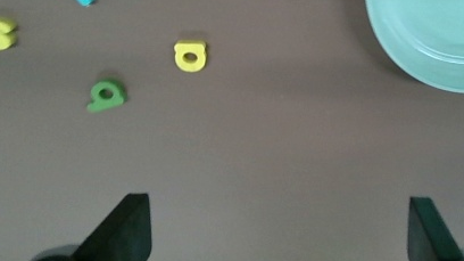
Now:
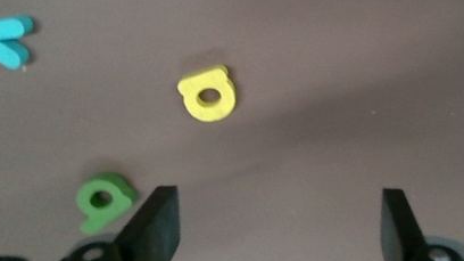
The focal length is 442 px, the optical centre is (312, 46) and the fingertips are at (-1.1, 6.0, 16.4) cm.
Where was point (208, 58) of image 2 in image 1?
[198, 34]
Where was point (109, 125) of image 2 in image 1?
[126, 54]
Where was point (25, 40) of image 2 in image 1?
out of view
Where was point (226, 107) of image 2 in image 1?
[198, 66]
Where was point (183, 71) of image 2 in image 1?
[181, 37]
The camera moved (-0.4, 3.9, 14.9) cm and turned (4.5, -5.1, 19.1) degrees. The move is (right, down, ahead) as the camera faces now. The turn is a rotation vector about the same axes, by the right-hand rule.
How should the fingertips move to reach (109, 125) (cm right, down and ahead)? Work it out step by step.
Match in image 1: (126, 54)
Lens distortion: small
With the camera's turn undone = (126, 54) rotated by (-4.5, 5.1, -19.1) degrees = (187, 140)
Disparity in x = 187 - 109 = 78 px
Pixels from centre = 187 - 312 = -125 px
Depth = (focal length × move right - pixels from centre × move ahead) / disparity = (442 × (-0.4) - (-125) × 14.9) / 78 = (-176.8 - (-1862.5)) / 78 = 1685.7 / 78 = 21.6 cm
Right of the camera = (x - centre x) × depth / focal length = (109 - 312) × 21.6 / 442 = -9.9 cm
Down from the camera = (y - centre y) × depth / focal length = (125 - 46) × 21.6 / 442 = 3.9 cm
From the fingertips = (right, down, depth) - fingertips = (-9.9, 3.9, 21.6) - (-1.1, 6.0, 16.4) = (-8.8, -2.1, 5.2) cm
Would the fingertips close on that exact spot? no
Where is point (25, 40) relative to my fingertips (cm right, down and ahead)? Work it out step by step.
Match in image 1: out of view, so can't triangulate
Depth ≈ 20.3 cm
Right of the camera = (x - centre x) × depth / focal length = (25 - 312) × 20.3 / 442 = -13.2 cm
Down from the camera = (y - centre y) × depth / focal length = (40 - 46) × 20.3 / 442 = -0.3 cm
From the fingertips = (right, down, depth) - fingertips = (-13.2, -0.3, 20.3) - (-1.1, 6.0, 16.4) = (-12.1, -6.3, 3.9) cm
Would the fingertips close on that exact spot? no
